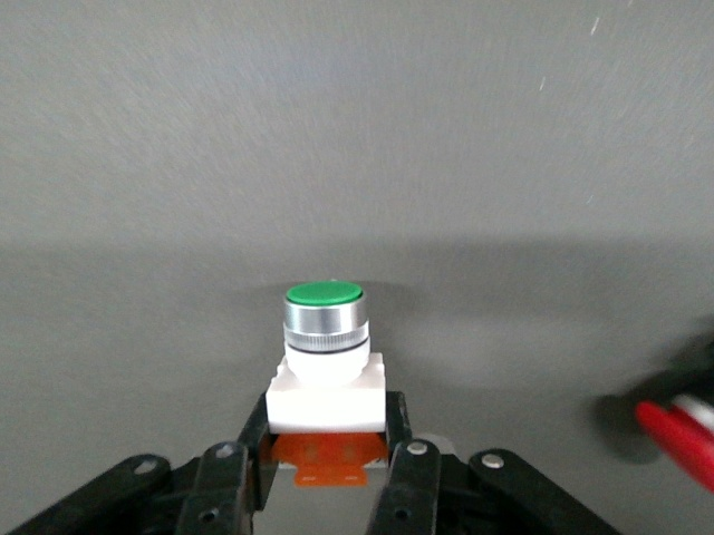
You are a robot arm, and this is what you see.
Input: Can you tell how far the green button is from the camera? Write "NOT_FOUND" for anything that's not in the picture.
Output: 136 millimetres
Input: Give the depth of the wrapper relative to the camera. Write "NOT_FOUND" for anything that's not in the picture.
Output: NOT_FOUND
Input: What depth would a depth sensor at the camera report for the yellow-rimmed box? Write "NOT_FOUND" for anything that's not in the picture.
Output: NOT_FOUND
